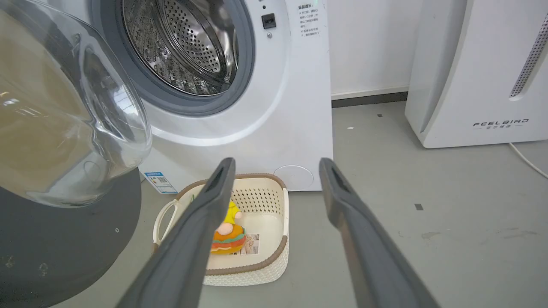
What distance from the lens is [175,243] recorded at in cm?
6.3

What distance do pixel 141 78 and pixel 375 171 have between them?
2.317 ft

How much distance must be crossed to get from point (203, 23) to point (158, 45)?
174 mm

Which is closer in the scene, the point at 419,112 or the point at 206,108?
the point at 206,108

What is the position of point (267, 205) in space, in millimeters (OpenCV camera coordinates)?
(-15, 152, 598)

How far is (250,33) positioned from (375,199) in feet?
1.730

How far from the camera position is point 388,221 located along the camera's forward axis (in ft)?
1.751

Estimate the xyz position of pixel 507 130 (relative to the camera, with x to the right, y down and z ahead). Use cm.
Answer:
(68.3, -6.5, 57.5)

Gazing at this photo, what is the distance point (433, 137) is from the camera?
64.0 centimetres

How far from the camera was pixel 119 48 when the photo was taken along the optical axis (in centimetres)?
45.3

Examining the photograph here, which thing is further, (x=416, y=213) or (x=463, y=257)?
(x=416, y=213)

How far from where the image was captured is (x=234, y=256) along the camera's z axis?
541 millimetres

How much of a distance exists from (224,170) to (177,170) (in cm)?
61.0

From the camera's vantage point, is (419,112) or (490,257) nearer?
(490,257)

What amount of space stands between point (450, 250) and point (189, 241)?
1.982ft

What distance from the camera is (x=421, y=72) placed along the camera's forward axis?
2.056 ft

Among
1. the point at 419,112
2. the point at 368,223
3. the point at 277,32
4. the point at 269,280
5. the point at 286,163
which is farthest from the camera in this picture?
the point at 419,112

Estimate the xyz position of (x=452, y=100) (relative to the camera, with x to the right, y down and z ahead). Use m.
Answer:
(0.479, -0.139, 0.542)

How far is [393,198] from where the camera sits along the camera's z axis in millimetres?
579

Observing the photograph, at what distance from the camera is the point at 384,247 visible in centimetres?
6.6

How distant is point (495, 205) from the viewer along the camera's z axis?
0.495 m

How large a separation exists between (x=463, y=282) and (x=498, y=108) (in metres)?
0.461

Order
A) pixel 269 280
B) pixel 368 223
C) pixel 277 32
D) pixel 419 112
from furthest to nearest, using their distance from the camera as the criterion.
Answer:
pixel 419 112 → pixel 269 280 → pixel 277 32 → pixel 368 223
